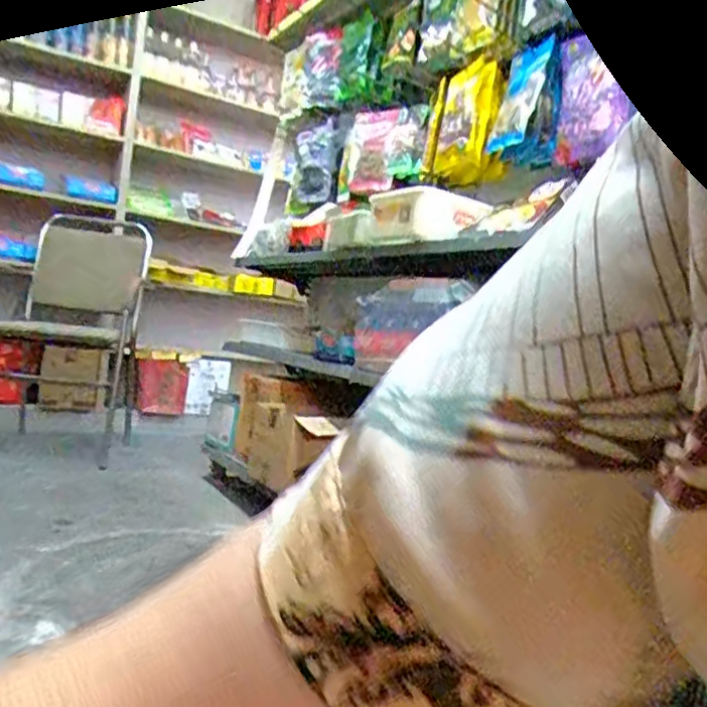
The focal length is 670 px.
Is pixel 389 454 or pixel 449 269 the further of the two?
pixel 449 269

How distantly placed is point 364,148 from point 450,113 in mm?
422

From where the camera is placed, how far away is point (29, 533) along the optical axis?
1.75m

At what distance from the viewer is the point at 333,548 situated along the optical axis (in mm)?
137

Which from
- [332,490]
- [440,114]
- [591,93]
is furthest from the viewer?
[440,114]

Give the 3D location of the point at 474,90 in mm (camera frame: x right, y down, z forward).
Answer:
(277, -601, 1539)

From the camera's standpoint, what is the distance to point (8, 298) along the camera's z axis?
253.1 cm

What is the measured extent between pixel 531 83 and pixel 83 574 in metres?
1.48

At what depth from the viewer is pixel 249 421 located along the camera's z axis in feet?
6.27

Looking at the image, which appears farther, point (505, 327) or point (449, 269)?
point (449, 269)

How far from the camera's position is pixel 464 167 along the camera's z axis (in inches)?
62.06

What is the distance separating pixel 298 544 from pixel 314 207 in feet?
7.25

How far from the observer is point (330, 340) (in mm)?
1797

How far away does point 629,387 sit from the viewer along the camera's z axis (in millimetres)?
129

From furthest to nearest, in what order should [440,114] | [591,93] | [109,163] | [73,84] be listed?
1. [109,163]
2. [73,84]
3. [440,114]
4. [591,93]

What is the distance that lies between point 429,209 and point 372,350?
335 mm

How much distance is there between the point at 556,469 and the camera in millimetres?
127

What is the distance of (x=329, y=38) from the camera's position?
6.815 feet

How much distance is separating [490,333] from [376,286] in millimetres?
1425

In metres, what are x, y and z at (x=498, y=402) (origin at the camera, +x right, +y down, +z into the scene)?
(0.029, 0.010, 0.137)

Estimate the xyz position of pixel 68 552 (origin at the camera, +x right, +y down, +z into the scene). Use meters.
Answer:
(-0.666, 0.465, 1.577)

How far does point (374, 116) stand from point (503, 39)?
1.690ft

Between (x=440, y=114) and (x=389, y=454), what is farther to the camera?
(x=440, y=114)
